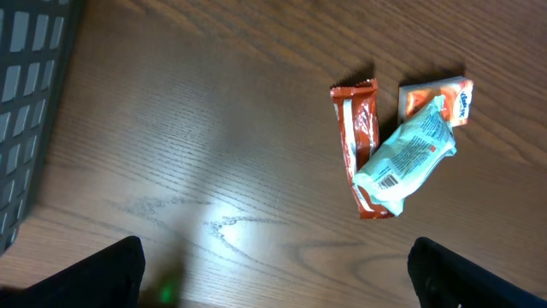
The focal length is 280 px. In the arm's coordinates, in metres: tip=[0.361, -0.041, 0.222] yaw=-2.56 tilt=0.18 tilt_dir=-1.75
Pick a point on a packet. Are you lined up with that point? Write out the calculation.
Packet: pixel (396, 171)
Where the gripper would land: (249, 118)
Offset right in the image ≈ 0.149 m
Offset up in the image ≈ -0.046 m
Image right, in the arm's axes = (cos(yaw), sin(yaw)) = (cos(-2.56), sin(-2.56)) = (-0.836, -0.549)
Image up, in the arm's axes = (-sin(yaw), cos(yaw)) = (0.549, -0.836)
Move = offset right × image right + offset up × image up = 0.149 × (-0.836, -0.549) + (-0.046) × (0.549, -0.836) = (-0.150, -0.043) m
New position = tip + move = (0.361, -0.041) + (-0.150, -0.043) = (0.211, -0.084) m
Distance to move = √((-0.150)² + (-0.043)²) = 0.156 m
Lined up (within 0.02 m)? 0.156 ≥ 0.02, so no
